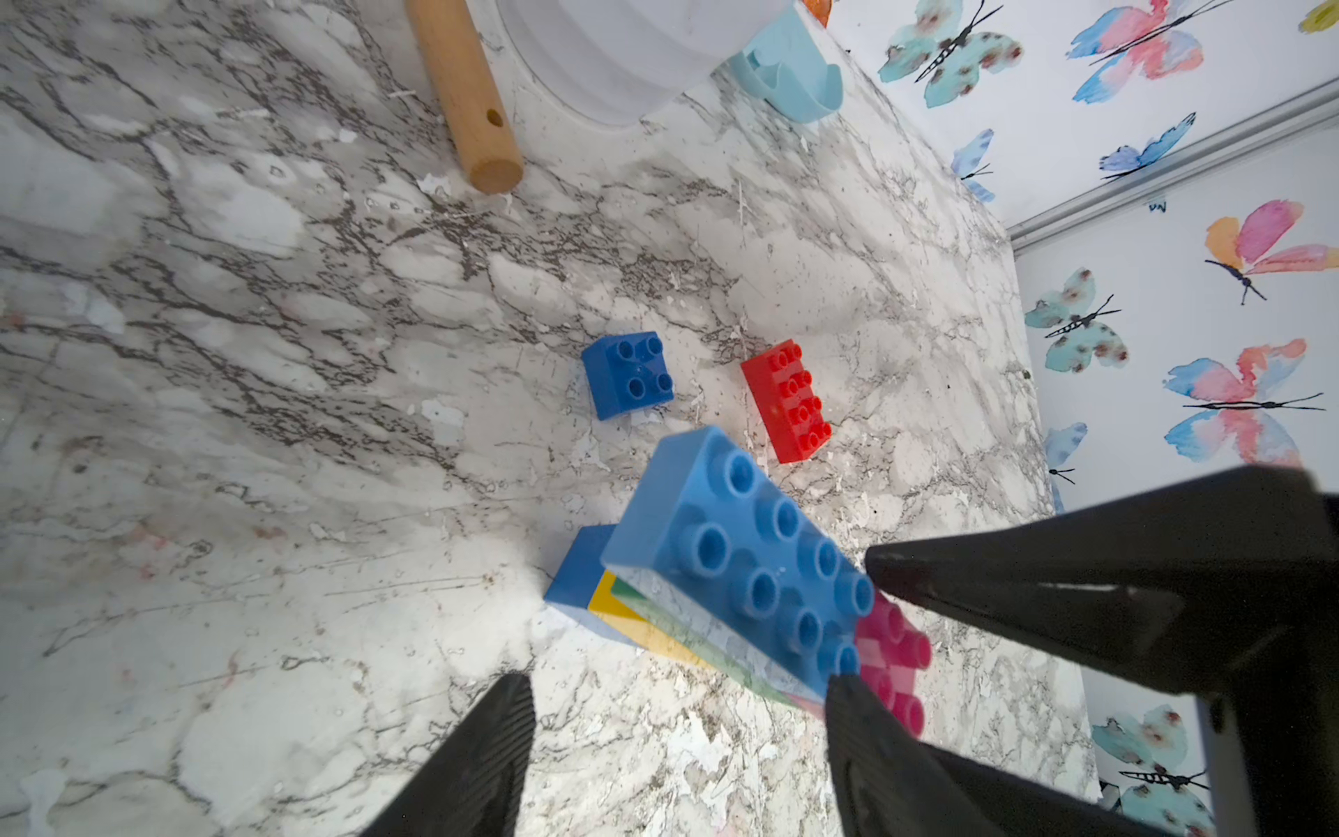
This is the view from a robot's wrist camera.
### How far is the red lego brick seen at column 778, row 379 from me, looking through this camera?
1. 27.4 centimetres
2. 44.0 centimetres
1

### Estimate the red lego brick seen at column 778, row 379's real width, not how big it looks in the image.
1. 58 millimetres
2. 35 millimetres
2

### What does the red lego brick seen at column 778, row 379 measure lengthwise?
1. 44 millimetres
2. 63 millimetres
2

